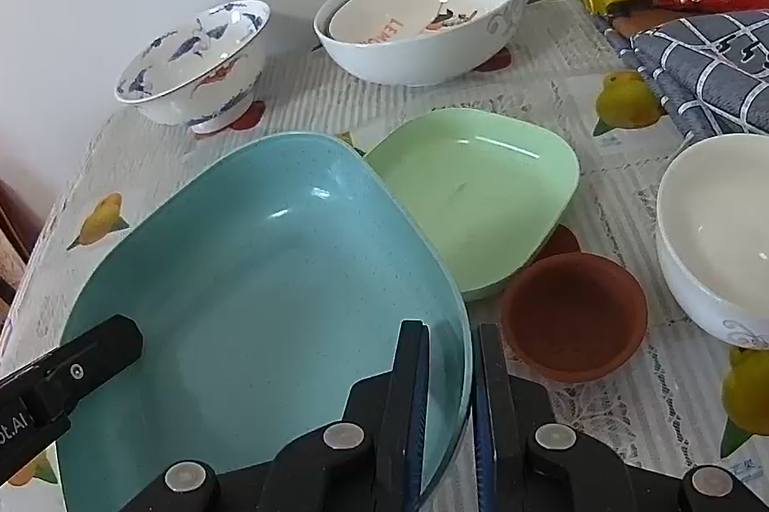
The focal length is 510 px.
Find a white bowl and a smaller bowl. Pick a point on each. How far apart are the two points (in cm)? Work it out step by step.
White bowl: at (762, 236), depth ≈ 25.3 cm
Smaller bowl: at (574, 310), depth ≈ 25.7 cm
Difference in the image plane ≈ 12.0 cm
Depth difference = 25.7 - 25.3 = 0.4 cm
Straight-line distance = √(difference in the image plane² + depth difference²) = √(12.0² + 0.4²) = 12.0 cm
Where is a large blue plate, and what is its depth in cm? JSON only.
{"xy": [271, 285], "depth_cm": 16.8}
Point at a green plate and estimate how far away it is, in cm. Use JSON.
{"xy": [487, 184], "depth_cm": 34.4}
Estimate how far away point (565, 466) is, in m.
0.07
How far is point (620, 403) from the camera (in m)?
0.23
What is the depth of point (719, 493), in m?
0.06
